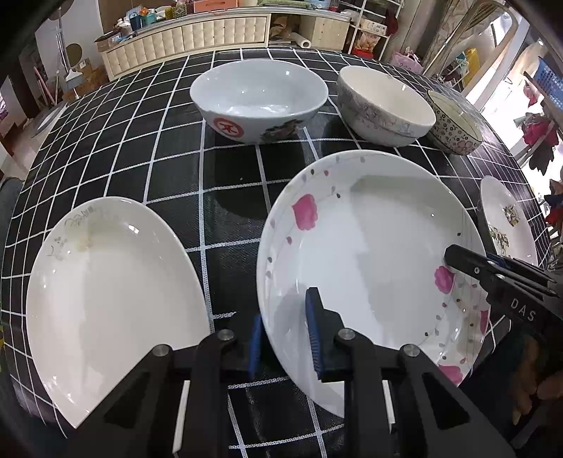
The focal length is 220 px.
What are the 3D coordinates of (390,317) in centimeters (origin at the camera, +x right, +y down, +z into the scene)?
(7.3, 5.6, 12.9)

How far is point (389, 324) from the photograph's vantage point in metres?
0.127

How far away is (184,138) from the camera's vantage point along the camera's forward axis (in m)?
0.176

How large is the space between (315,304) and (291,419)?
81 mm

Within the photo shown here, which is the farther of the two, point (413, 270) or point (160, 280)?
point (413, 270)

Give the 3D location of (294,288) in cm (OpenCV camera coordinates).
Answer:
(0.6, 3.0, 12.2)

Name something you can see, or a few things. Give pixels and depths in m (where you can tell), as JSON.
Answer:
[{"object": "plain white plate", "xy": [106, 300], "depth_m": 0.107}, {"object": "red emblem", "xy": [228, 127], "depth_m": 0.132}, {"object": "white cabinet", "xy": [182, 41]}, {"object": "flower-patterned bowl", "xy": [453, 121]}, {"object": "white bowl", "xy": [383, 106]}]

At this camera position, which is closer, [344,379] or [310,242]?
[344,379]

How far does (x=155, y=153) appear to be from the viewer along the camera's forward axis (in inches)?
6.55

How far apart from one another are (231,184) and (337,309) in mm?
118

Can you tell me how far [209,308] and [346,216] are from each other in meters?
0.113

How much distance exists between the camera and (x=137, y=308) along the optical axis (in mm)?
109

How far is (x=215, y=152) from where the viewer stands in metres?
0.171

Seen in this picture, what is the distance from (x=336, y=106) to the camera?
0.221 m

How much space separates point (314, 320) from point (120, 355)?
0.425 ft

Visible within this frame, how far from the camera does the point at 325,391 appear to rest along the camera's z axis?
8.4 cm

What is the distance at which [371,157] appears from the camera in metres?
0.143

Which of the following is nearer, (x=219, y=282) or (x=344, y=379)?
(x=344, y=379)
